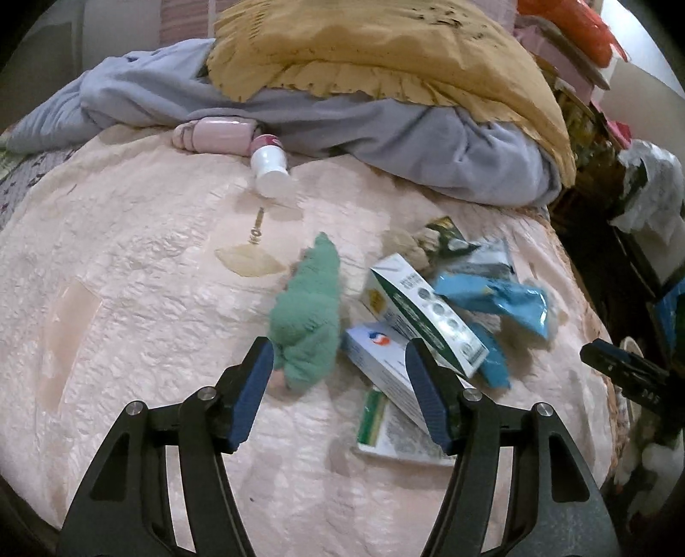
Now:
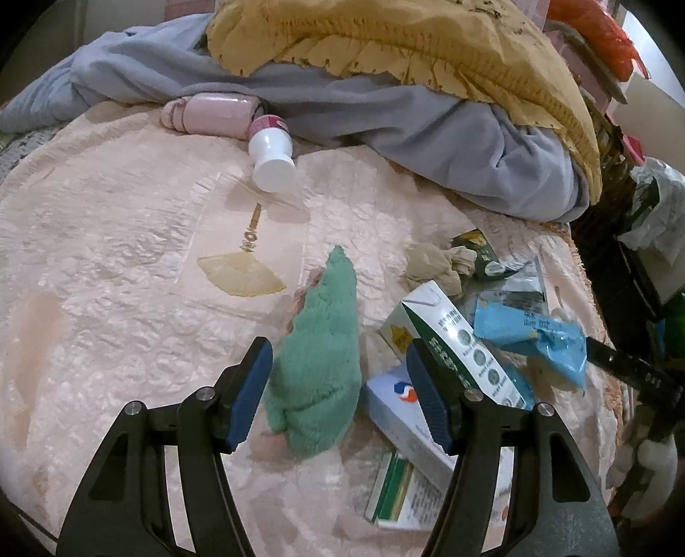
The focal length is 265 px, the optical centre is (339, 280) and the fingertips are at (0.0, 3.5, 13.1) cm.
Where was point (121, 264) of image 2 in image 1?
[151, 257]
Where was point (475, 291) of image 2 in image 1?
[442, 265]
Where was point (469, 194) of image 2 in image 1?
[439, 187]
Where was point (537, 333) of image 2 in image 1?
[492, 289]
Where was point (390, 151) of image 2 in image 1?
[369, 157]
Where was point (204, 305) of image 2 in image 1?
[221, 284]
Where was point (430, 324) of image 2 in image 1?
[394, 283]
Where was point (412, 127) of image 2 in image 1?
[385, 135]
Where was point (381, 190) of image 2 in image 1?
[363, 190]
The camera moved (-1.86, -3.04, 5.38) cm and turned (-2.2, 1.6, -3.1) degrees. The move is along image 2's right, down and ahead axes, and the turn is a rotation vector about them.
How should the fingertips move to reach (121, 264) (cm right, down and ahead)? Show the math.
In image 1: (151, 257)
Lens distortion: too large to triangulate
Depth by eye ≈ 16.9 cm
Right of the camera ≈ -18.7 cm
Down from the camera ≈ -1.3 cm
Offset = (right, down, depth) − fingertips = (-18.7, -1.3, 16.9) − (0.0, 3.5, 13.1) = (-18.7, -4.8, 3.8) cm
Between the fingers? no
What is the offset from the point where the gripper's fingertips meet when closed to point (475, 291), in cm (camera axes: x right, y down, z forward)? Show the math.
In image 1: (442, 265)
Lens distortion: too large to triangulate
Depth by eye ≈ 21.0 cm
Right of the camera ≈ 11.9 cm
Down from the camera ≈ 1.0 cm
Offset = (right, down, depth) − fingertips = (11.9, 1.0, 21.0) − (0.0, 3.5, 13.1) = (11.9, -2.5, 7.9) cm
Between the fingers? no
